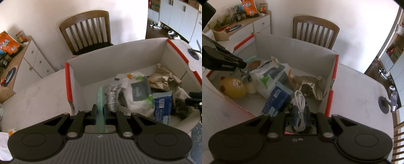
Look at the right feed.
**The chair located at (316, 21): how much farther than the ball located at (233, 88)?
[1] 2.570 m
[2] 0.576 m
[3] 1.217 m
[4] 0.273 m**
2

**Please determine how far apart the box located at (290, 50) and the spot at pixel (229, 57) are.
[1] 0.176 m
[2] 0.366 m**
1

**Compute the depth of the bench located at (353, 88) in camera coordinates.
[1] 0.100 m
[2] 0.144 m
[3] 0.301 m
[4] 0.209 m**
3

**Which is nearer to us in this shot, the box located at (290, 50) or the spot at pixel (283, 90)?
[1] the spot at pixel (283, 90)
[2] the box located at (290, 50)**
1

